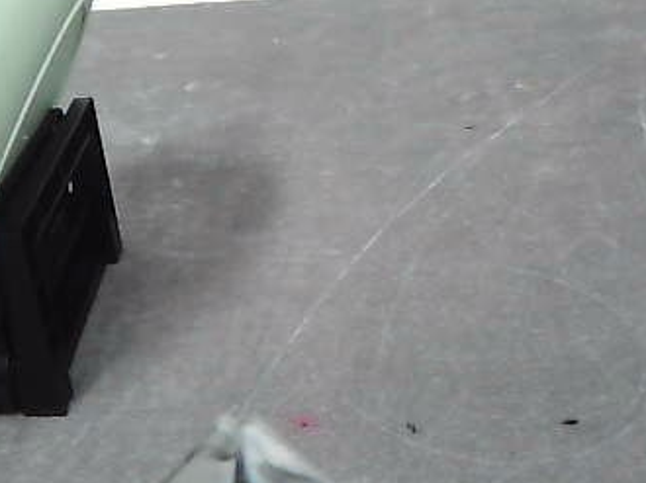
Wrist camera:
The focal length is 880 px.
<question>quick check: the surface at (412, 239) or the surface at (468, 143) closer to cam?</question>
<answer>The surface at (412, 239)</answer>
<question>Is it more than 70 cm from the camera to the surface at (147, 341)? (yes/no)</question>
<answer>No</answer>
<question>camera to the surface at (535, 446) distance pls
Roughly is fine.</question>
<answer>Approx. 30 cm</answer>
